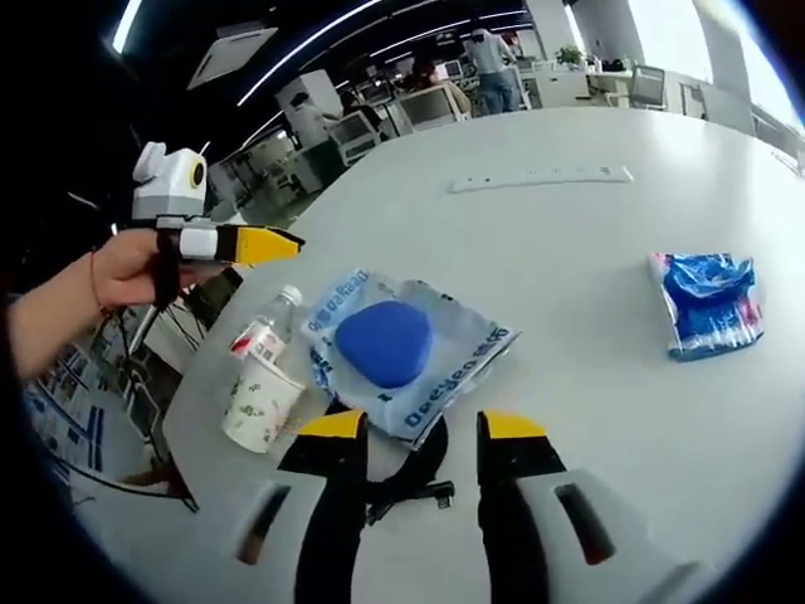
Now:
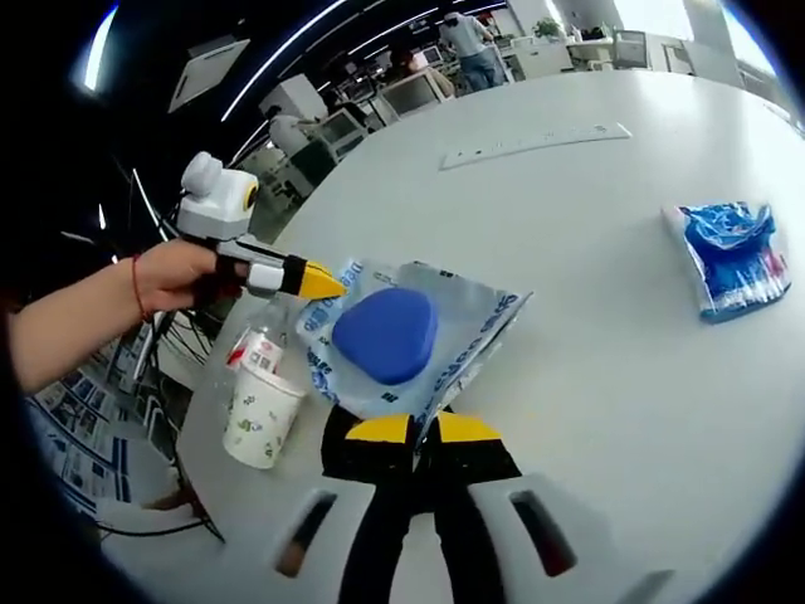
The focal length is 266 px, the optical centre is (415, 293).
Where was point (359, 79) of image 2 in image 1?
[377, 82]
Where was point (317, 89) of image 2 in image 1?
[335, 87]
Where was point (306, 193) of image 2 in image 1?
[311, 189]
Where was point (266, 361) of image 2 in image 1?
[268, 353]
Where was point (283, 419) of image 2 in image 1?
[284, 408]
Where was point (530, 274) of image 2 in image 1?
[519, 303]
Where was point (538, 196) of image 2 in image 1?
[537, 232]
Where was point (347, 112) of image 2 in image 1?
[363, 115]
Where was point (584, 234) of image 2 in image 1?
[572, 272]
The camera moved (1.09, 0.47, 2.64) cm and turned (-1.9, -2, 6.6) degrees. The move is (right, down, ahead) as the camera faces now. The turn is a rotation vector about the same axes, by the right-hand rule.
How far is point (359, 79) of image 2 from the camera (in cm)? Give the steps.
Match in image 1: (377, 82)
Lens distortion: too large to triangulate
Depth by eye ≈ 251.2 cm
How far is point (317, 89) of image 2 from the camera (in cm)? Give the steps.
Match in image 1: (335, 87)
Lens distortion: too large to triangulate
Depth by eye ≈ 338.1 cm
